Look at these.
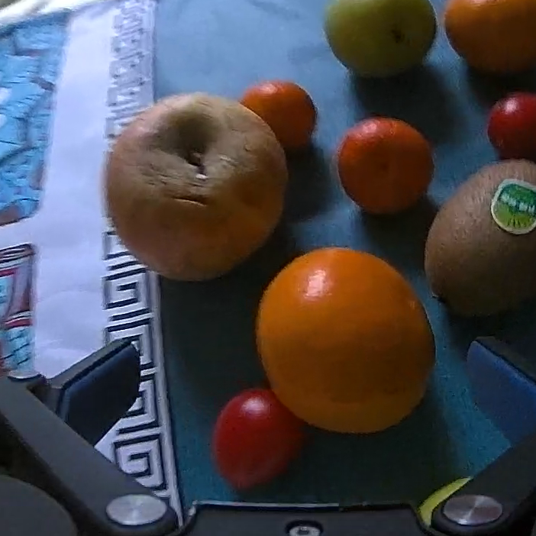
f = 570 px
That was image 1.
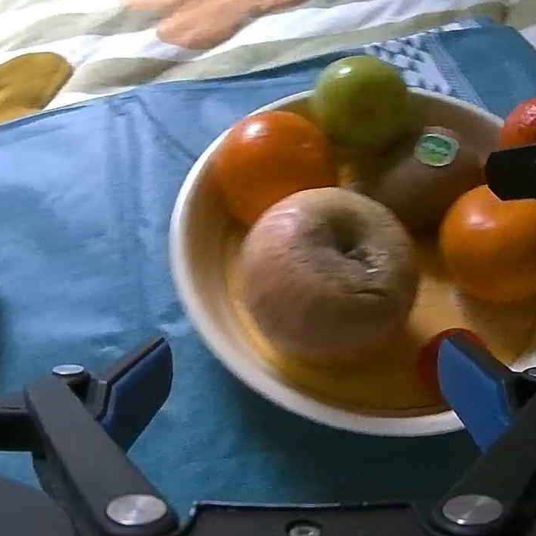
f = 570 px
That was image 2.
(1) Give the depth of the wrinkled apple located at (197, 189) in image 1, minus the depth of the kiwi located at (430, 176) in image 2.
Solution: -0.077 meters
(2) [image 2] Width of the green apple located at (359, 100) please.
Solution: 0.049 meters
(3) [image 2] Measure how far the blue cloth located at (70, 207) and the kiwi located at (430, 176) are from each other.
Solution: 0.197 meters
